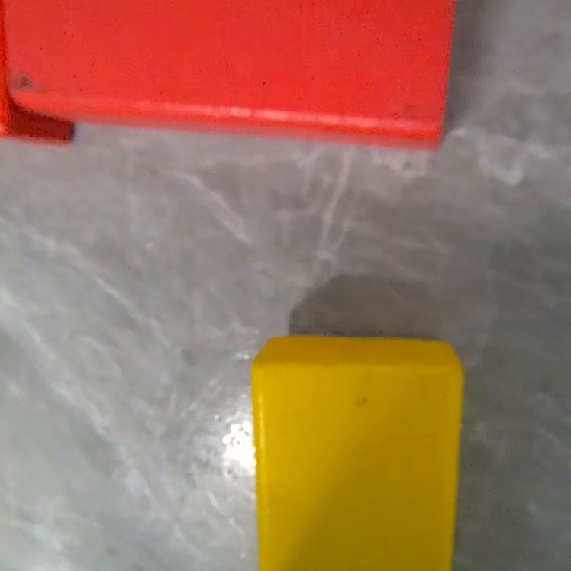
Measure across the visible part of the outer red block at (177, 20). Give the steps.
Physical size ≈ 5.9 cm
Opposite edges: (6, 20), (453, 20)
Size in the image = 453 - 6 = 447 px
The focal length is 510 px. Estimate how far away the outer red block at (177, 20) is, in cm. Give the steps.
Depth = focal length * physical size / size in the image = 510 * 5.9 / 447 = 6.7 cm
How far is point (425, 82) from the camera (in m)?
0.063
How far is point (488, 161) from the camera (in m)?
0.078
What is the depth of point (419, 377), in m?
0.071
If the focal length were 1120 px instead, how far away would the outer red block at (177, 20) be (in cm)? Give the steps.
Depth = focal length * physical size / size in the image = 1120 * 5.9 / 447 = 14.8 cm
